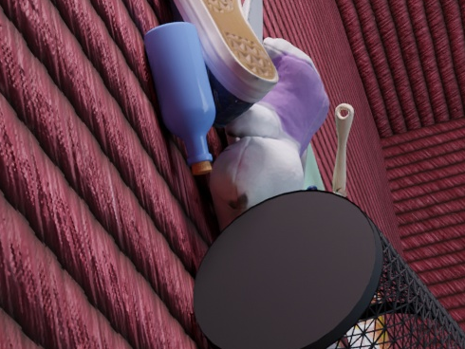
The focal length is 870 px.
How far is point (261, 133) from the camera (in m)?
0.829
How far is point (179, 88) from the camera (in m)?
0.741
